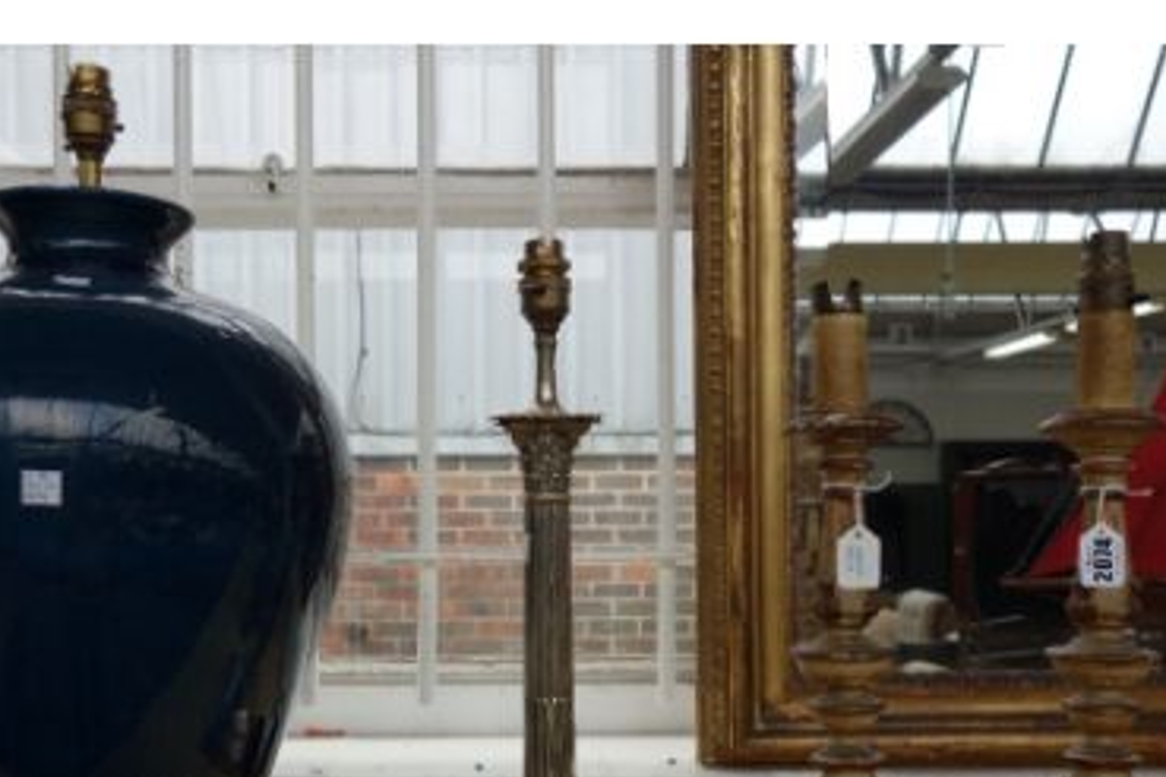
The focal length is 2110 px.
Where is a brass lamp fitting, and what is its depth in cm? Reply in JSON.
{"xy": [90, 121], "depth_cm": 126.3}
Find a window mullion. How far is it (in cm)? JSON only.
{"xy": [428, 374], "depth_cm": 158.7}
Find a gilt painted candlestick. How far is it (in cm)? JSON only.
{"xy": [1101, 674], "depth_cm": 120.9}
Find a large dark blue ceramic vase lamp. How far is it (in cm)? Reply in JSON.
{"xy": [77, 579], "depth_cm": 113.5}
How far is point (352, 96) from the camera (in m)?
1.668
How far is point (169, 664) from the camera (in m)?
1.162
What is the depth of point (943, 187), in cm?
149.1
